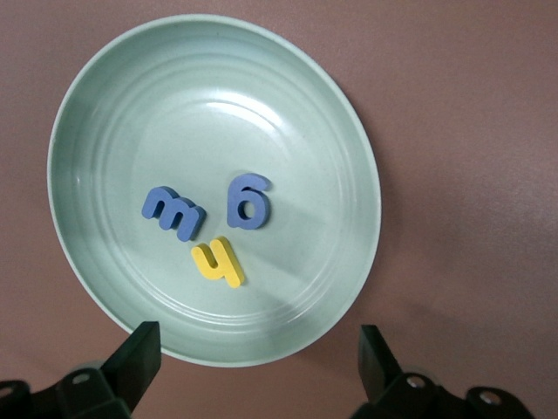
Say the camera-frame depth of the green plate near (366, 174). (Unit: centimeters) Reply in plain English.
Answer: The green plate near (366, 174) has a depth from the camera of 16.7 centimetres.
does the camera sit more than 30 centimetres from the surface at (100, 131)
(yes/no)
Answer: No.
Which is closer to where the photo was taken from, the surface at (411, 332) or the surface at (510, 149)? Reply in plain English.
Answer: In the depth comparison of the surface at (411, 332) and the surface at (510, 149), the closer one is the surface at (510, 149).
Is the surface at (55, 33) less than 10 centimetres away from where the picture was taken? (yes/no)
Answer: No.
